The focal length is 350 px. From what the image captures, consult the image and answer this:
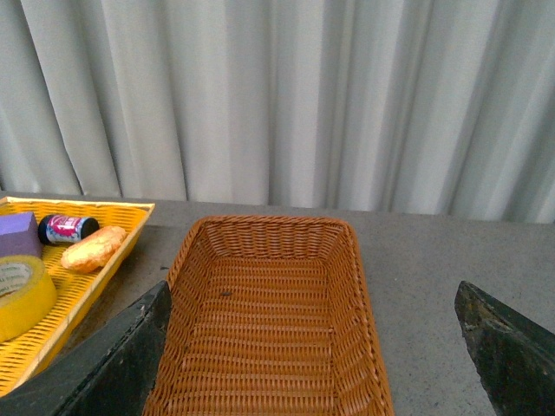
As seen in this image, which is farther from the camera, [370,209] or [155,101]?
[370,209]

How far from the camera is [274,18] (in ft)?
1.82

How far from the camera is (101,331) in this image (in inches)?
2.95

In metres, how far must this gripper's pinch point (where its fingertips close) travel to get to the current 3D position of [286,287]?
0.39

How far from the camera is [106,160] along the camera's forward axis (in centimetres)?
68.9

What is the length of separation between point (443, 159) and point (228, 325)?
19.03 inches

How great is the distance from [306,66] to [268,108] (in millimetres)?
100

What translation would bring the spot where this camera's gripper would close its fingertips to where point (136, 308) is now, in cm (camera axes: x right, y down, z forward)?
(-4.2, 0.1, -1.8)

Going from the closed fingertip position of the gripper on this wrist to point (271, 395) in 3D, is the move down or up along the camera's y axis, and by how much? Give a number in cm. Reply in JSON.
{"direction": "down", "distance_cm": 16.1}

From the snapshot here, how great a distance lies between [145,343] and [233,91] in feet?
1.83

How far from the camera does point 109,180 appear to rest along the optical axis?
2.334ft

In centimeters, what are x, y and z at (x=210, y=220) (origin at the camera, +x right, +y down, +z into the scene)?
(-10.3, 1.3, 52.8)

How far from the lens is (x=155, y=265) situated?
53.8 centimetres

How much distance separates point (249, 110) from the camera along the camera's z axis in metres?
0.61

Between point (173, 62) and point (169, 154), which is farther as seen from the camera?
point (169, 154)

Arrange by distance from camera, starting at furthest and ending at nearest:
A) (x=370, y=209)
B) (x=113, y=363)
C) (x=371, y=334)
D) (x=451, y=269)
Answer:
(x=370, y=209) → (x=451, y=269) → (x=371, y=334) → (x=113, y=363)

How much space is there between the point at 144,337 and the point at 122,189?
72.5 centimetres

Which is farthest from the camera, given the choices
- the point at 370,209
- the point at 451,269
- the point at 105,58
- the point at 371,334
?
the point at 370,209

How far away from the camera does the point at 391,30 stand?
53.7 centimetres

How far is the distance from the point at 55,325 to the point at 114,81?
411 mm

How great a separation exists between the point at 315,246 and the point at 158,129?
1.167 feet

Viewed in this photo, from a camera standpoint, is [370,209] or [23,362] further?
[370,209]

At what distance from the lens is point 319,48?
554mm

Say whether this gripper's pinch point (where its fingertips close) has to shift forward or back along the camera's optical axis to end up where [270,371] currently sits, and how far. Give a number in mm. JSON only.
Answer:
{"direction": "forward", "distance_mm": 267}

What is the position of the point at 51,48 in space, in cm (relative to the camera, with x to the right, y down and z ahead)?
(-37.0, -26.8, 55.9)

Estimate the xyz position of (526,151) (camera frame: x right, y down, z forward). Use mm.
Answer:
(441, -108, 606)

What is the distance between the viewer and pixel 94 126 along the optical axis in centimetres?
64.5
